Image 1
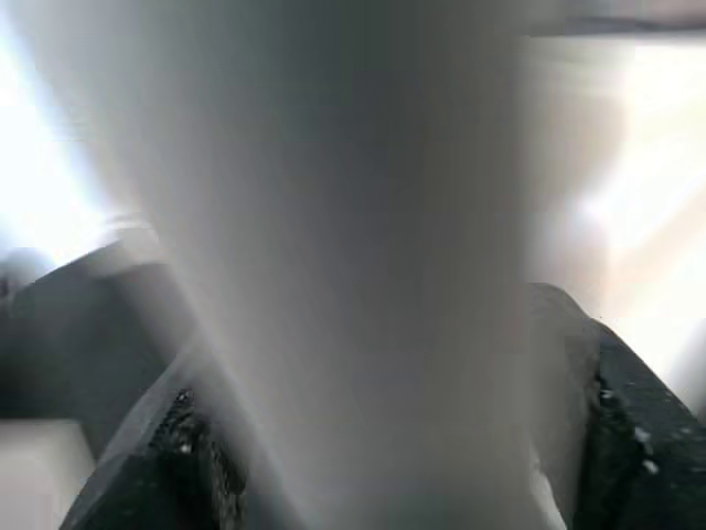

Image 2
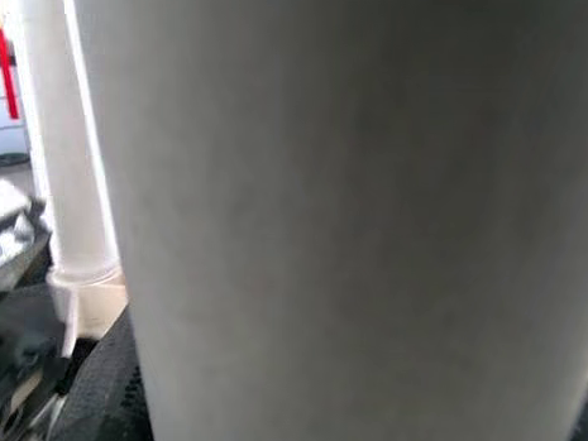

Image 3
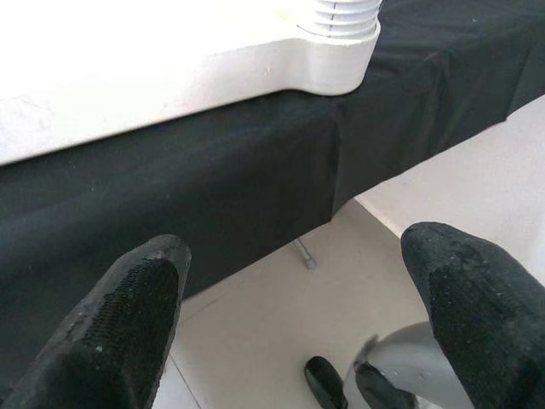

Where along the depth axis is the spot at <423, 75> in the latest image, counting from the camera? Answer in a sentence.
The distance between the lens and the spot at <423, 75> in the latest image is 298 mm.
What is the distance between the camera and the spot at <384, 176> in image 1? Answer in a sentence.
The distance from the camera to the spot at <384, 176> in image 1 is 53 mm.
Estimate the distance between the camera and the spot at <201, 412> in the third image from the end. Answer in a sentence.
The spot at <201, 412> in the third image from the end sits 65 mm from the camera.
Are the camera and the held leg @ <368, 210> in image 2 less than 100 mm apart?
yep
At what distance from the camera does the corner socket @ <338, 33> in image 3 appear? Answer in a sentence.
From the lens, the corner socket @ <338, 33> in image 3 is about 238 mm away.
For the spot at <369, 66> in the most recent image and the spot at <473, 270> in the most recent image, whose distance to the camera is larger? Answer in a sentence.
Between the spot at <369, 66> in the most recent image and the spot at <473, 270> in the most recent image, the greater distance from the camera belongs to the spot at <369, 66> in the most recent image.
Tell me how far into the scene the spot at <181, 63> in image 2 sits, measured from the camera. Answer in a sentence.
The spot at <181, 63> in image 2 sits 45 mm from the camera.
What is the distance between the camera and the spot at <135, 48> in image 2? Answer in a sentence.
The range from the camera to the spot at <135, 48> in image 2 is 46 mm.
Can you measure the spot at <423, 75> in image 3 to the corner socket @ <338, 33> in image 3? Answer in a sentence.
Measured in 3D, the distance from the spot at <423, 75> in image 3 to the corner socket @ <338, 33> in image 3 is 104 mm.
